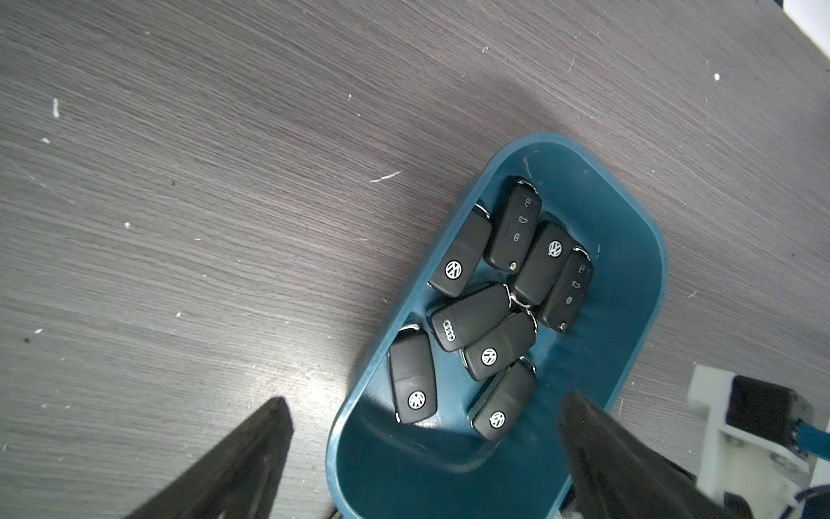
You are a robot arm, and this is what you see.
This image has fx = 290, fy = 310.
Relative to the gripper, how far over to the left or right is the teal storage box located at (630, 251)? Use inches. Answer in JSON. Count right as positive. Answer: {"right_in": 6.1}
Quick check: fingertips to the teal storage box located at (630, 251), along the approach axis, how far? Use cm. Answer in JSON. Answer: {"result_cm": 12.8}
